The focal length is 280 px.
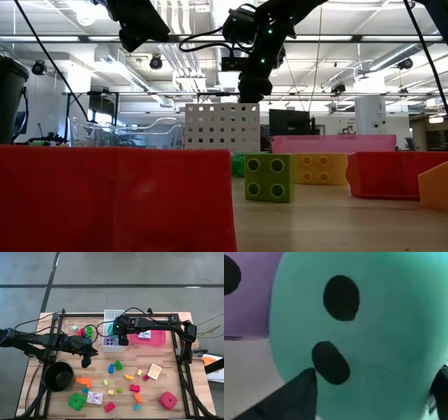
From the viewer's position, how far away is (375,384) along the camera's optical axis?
0.10 metres

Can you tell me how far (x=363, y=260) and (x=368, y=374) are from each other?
0.04 m

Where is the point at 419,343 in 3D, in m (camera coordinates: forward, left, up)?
(0.086, -0.026, -0.002)

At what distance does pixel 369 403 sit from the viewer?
10.0 centimetres

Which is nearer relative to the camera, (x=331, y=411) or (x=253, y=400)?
(x=331, y=411)

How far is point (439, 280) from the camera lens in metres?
0.08

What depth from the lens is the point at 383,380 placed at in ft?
0.31

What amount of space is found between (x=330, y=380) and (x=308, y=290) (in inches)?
1.36

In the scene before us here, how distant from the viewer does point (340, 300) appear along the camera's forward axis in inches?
3.88

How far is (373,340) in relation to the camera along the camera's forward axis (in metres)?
0.09

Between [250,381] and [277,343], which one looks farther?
[250,381]

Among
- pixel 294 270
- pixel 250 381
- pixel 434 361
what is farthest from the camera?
pixel 250 381

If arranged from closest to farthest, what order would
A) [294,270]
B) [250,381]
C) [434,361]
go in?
[434,361], [294,270], [250,381]

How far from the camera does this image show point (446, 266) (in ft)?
0.28

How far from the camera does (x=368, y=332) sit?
9.4cm

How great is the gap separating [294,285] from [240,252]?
0.03 metres

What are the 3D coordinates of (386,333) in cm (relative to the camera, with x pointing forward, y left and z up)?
(9.0, -1.6, 0.1)

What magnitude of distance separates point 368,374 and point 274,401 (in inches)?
1.35

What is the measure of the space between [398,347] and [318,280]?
0.04 meters

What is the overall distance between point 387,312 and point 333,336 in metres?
0.02

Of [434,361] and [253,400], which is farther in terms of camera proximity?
[253,400]

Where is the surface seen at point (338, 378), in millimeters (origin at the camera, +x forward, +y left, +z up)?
(105, -1, -16)

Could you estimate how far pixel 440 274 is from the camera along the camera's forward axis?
83 millimetres
